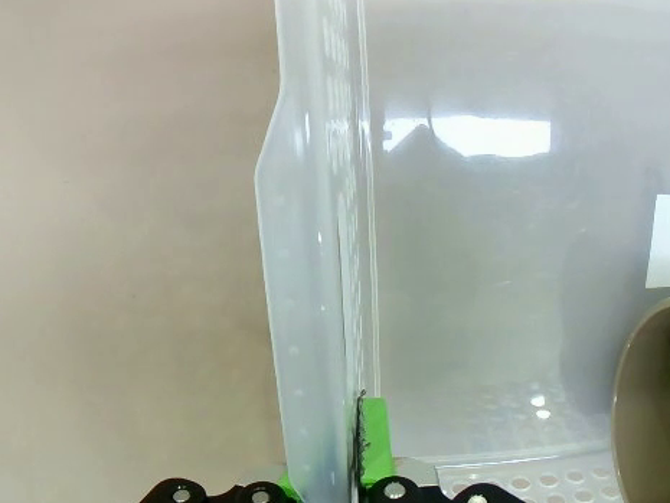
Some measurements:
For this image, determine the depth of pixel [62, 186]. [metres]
0.187 metres.
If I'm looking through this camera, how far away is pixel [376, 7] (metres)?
0.153 metres.
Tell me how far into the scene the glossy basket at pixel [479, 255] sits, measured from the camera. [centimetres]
17.2 centimetres.
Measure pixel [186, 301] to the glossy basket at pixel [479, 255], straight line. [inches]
4.3 inches.
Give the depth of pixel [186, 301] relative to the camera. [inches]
7.7 inches.
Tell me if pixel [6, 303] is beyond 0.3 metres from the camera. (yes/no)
No.
